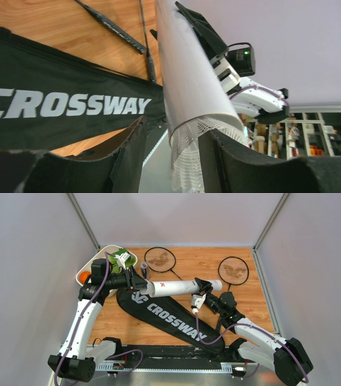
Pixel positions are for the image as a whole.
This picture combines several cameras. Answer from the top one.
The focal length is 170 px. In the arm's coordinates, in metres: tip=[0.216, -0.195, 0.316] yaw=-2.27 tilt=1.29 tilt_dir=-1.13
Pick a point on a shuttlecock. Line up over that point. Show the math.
Shuttlecock: pixel (187, 161)
Spot straight below the gripper: (35, 121)
Gap right in the picture ≈ 0.001 m
Gap up in the picture ≈ -0.034 m
Picture right, in the arm's axes = (cos(yaw), sin(yaw)) = (cos(-2.27), sin(-2.27)) = (-0.644, -0.765)
Picture up, in the arm's axes = (-sin(yaw), cos(yaw)) = (0.765, -0.644)
Move = gap right × picture right + gap up × picture up = 0.001 × (-0.644, -0.765) + (-0.034) × (0.765, -0.644) = (-0.027, 0.021) m
Target = tip + move = (0.216, -0.195) + (-0.027, 0.021) = (0.189, -0.174) m
Length of the move = √((-0.027)² + 0.021²) = 0.034 m
Lined up to begin with (within 0.02 m)? 0.034 ≥ 0.02, so no
